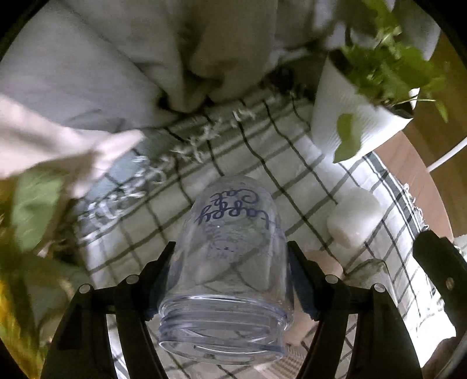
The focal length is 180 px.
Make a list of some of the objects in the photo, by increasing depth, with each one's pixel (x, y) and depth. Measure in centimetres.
beige rounded object: [303, 323], 14.3 cm
beige rounded object: [336, 96], 15.9 cm
white cylindrical object: [353, 219], 18.3 cm
checkered tablecloth: [123, 224], 25.3 cm

